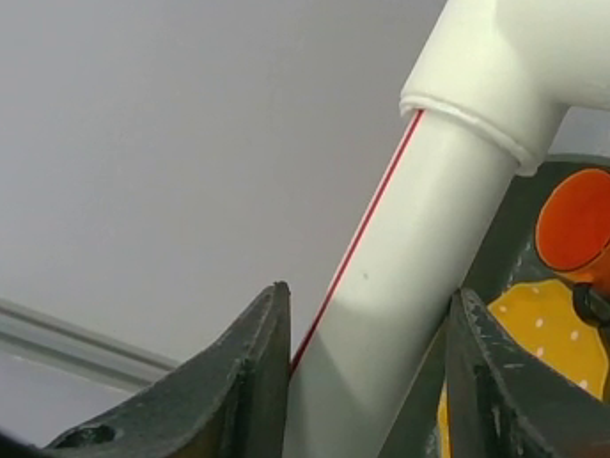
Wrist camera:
For my depth test, please say which of pixel (36, 290) and pixel (123, 455) is the farther object.
A) pixel (123, 455)
B) pixel (36, 290)
Answer: B
Distance of pixel (344, 293) relative to pixel (123, 455)?
A) 16.9cm
B) 8.0cm
C) 11.6cm
D) 5.5cm
Answer: B
How far away from the viewer does pixel (93, 222) sit?
A) 61.4cm
B) 528.1cm
C) 125.8cm
D) 257.7cm
Answer: A
What's the spatial distance between pixel (149, 263) and pixel (62, 102)?
A) 5.1cm
B) 15.9cm
C) 9.0cm
D) 28.1cm
Answer: B
Straight-line distance, pixel (36, 290) to pixel (119, 32)?
A) 6.2cm
B) 24.1cm
C) 12.2cm
D) 47.6cm
Answer: B
Report the depth value at pixel (62, 102).
A) 56.3cm
B) 88.3cm
Answer: A
Compare pixel (344, 293) with pixel (149, 263): which one is closer to the camera?
A) pixel (344, 293)
B) pixel (149, 263)
Answer: A
